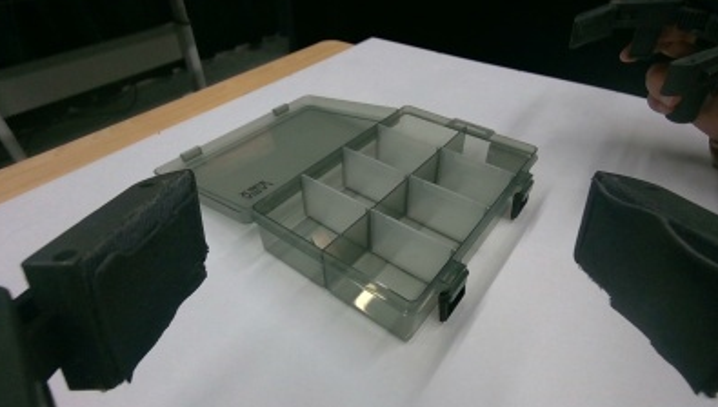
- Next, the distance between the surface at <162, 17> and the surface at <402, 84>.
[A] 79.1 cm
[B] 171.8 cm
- B
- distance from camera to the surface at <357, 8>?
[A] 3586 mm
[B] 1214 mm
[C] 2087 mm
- B
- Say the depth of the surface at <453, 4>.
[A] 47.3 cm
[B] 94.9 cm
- B
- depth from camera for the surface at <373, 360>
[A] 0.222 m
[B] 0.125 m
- A
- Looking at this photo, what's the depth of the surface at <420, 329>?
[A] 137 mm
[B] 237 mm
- B
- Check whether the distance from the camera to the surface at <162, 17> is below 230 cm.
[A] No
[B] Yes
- B
